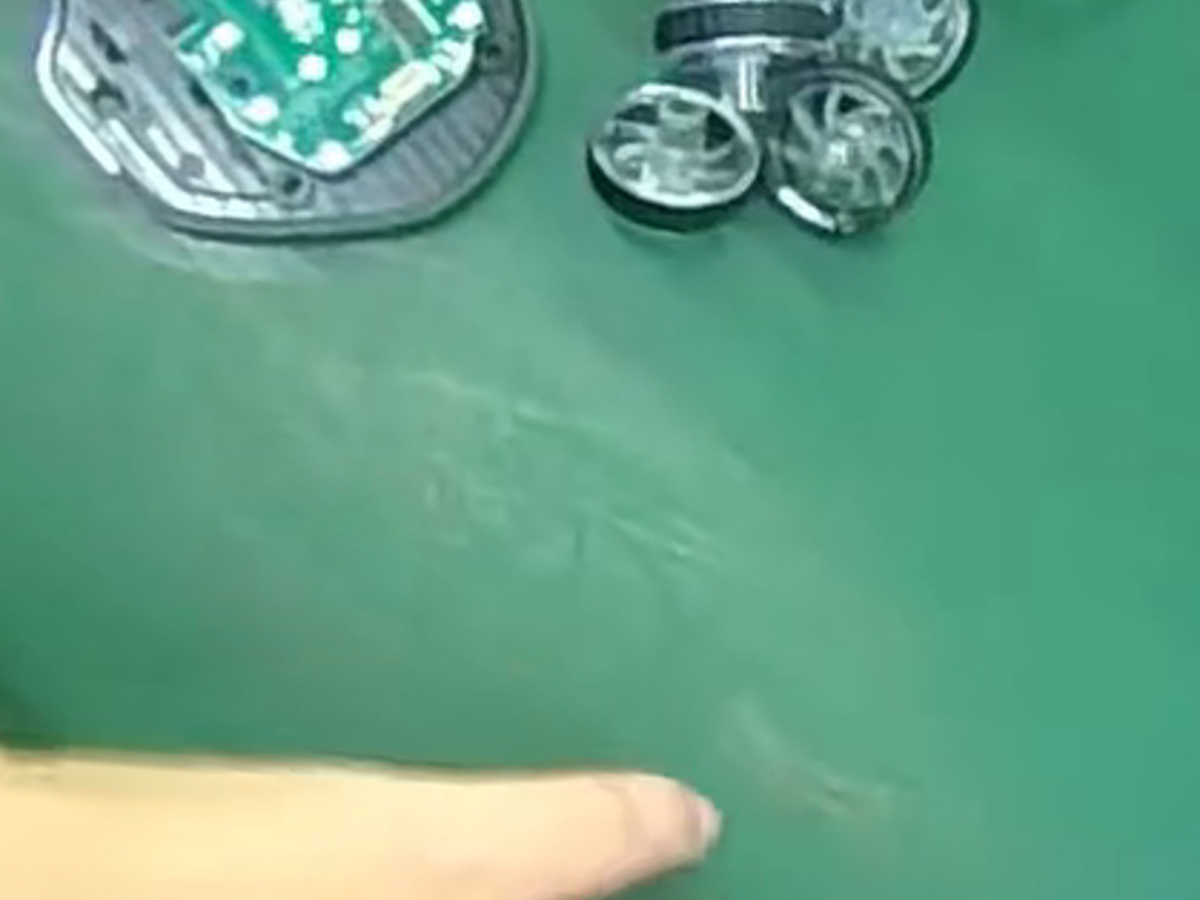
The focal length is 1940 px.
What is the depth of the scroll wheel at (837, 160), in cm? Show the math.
Opposite edges: (844, 63), (844, 238)
Actual size: about 2.7 cm
Size in the image = 238 - 63 = 175 px
Depth = focal length * actual size / size in the image = 1940 * 2.7 / 175 = 29.9 cm
